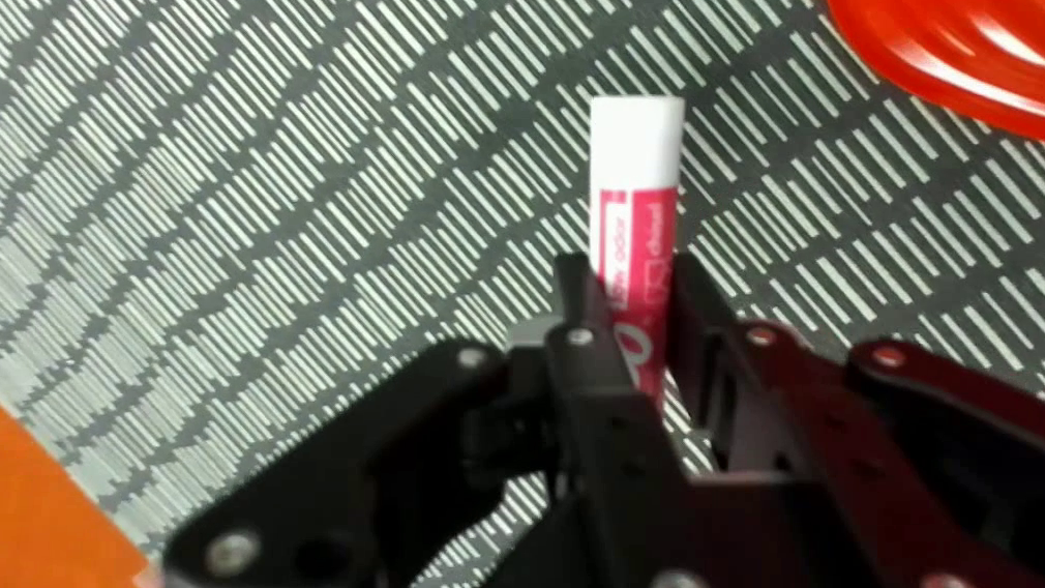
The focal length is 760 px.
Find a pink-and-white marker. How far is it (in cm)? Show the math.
Location: (635, 166)
Edges: (590, 246), (672, 252)
Span in the image = √((672 - 590)² + (252 - 246)²) = 82 px
Physical span ≈ 1.7 cm
Depth = focal length · physical span / span in the image = 760 · 1.7 / 82 = 15.8 cm
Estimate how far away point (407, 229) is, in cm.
30.6
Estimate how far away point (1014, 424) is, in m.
0.103
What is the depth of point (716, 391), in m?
0.134
